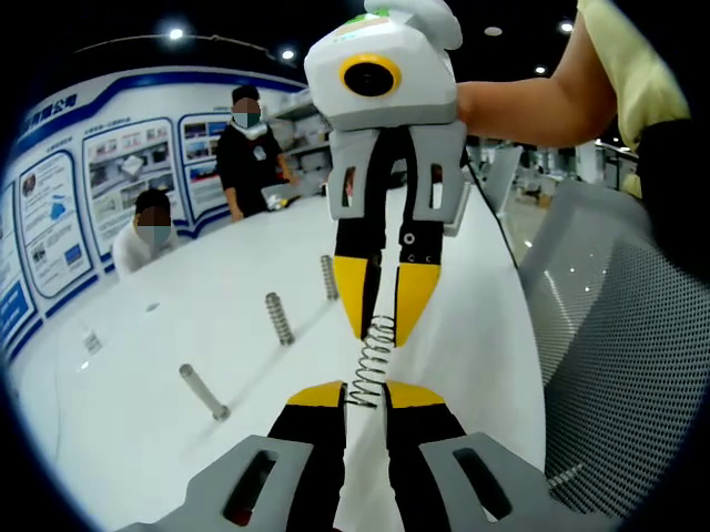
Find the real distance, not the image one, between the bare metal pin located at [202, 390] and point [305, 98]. About 297.9 cm.
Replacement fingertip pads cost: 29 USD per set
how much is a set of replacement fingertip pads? A set of replacement fingertip pads costs 29 USD.
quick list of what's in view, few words Two grippers, springs, metal pin, white table, mesh chair, two people, wall posters
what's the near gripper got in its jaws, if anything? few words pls One end of a coil spring
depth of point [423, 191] About 11.4 cm.
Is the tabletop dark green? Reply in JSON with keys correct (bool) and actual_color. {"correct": false, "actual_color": "white"}
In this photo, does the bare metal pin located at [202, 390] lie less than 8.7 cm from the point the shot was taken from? Nope.
